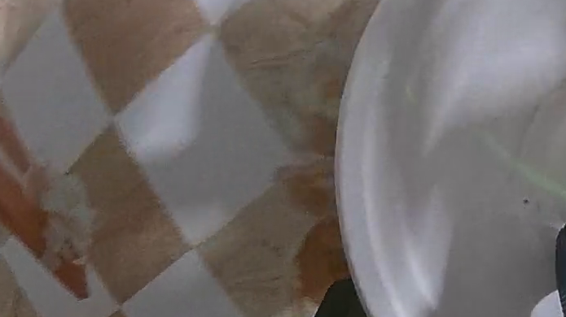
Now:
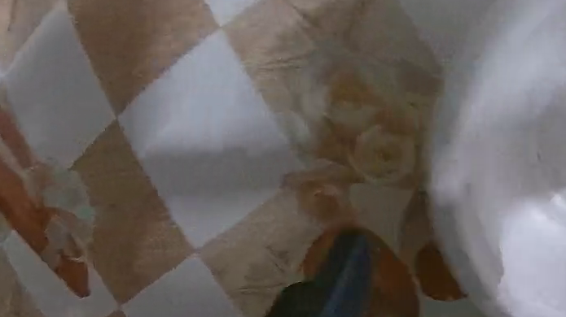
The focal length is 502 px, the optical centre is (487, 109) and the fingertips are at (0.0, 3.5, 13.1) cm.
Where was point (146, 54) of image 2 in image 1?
[140, 58]
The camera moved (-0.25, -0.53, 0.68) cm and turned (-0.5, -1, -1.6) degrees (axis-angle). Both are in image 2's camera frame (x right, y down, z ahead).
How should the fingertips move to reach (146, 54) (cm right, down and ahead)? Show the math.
Same point in image 1: (140, 58)
Lens distortion: too large to triangulate
Depth ≈ 18.3 cm
Right of the camera ≈ -15.1 cm
Down from the camera ≈ -2.4 cm
Offset = (right, down, depth) − fingertips = (-15.1, -2.4, 18.3) − (0.0, 3.5, 13.1) = (-15.1, -5.9, 5.2) cm
Would closing now pinch that exact spot? no
